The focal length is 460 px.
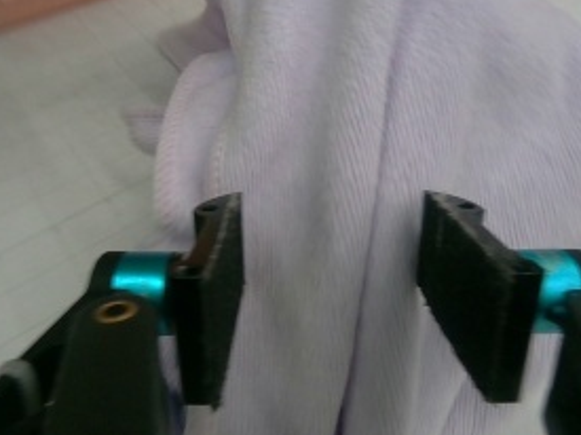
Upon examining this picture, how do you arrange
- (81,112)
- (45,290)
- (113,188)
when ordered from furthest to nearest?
(81,112), (113,188), (45,290)

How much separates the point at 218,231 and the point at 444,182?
0.205ft

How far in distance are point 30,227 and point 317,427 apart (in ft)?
0.491

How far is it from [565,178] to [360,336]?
69 mm

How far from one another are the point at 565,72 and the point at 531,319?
3.39 inches

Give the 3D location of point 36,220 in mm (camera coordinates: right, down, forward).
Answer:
(-107, 1, 192)

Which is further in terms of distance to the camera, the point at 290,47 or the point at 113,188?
the point at 113,188

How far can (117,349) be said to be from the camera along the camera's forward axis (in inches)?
2.36

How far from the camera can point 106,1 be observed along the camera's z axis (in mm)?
297

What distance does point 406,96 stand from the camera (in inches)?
4.62

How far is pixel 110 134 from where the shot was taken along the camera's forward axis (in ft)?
0.733

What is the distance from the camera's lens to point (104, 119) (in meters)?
0.230

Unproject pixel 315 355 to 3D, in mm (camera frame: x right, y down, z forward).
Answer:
(6, 31, 104)

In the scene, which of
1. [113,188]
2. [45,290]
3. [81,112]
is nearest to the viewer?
[45,290]

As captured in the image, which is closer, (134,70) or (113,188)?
(113,188)

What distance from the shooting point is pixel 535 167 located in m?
0.121

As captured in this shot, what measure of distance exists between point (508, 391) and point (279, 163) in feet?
0.247

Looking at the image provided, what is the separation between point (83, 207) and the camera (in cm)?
19.6

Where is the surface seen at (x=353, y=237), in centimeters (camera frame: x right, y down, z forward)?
(1.5, 0.5, 10.6)

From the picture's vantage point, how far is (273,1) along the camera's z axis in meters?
0.143

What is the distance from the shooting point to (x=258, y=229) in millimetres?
120

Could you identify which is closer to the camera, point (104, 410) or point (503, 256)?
point (104, 410)

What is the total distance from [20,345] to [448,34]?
171 mm
